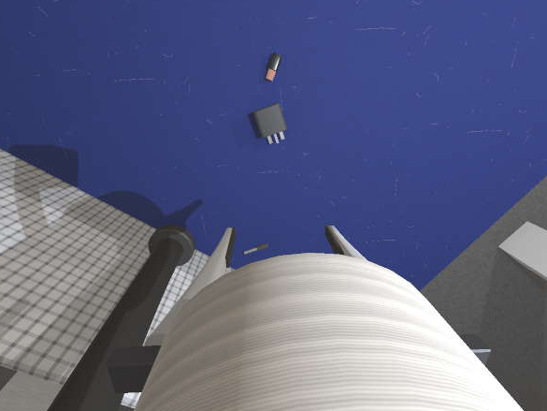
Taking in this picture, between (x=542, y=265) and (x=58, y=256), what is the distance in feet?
6.178

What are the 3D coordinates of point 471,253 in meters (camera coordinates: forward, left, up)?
(1.465, -1.132, -0.274)

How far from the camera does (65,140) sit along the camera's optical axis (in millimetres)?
442

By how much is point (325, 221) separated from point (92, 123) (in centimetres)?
46.2

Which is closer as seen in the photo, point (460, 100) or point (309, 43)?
point (309, 43)

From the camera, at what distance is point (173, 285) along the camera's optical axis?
0.607m

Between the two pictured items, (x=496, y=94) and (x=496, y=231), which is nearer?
(x=496, y=94)

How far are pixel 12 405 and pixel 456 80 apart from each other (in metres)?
1.473

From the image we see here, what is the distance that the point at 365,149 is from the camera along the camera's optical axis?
0.472 metres

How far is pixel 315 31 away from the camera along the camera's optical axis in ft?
1.299

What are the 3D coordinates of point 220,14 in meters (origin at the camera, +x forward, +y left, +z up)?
(0.382, 0.080, 0.287)

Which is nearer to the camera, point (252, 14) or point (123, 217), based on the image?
point (252, 14)

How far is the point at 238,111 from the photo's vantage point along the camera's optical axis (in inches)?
17.19

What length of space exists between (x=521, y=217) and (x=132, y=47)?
187.5cm

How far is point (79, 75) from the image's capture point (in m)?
0.404

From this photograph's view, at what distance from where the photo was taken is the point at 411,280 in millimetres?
599

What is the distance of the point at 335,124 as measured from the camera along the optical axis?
1.483 feet
